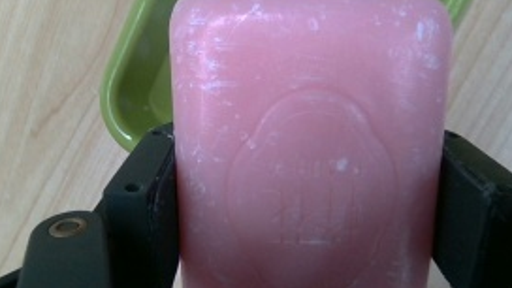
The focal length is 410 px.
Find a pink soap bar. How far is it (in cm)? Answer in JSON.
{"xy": [309, 66], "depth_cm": 6.3}
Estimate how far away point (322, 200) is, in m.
0.067
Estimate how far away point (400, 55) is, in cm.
6.4
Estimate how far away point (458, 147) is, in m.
0.078
